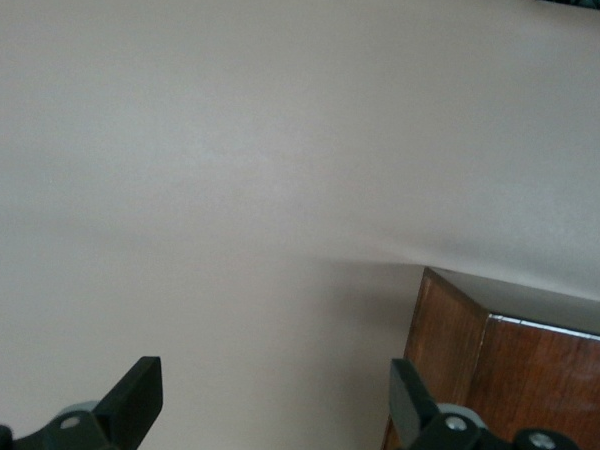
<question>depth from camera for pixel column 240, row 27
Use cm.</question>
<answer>Estimated at 51.5 cm.</answer>
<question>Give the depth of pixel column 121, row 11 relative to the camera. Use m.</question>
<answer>I'd say 0.527 m.</answer>
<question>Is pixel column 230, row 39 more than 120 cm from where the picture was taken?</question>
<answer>no</answer>
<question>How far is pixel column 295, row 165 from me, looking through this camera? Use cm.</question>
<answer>Its depth is about 51.8 cm.</answer>
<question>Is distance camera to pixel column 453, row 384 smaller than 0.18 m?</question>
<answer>no</answer>
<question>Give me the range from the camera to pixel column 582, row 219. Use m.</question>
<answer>0.490 m or so.</answer>
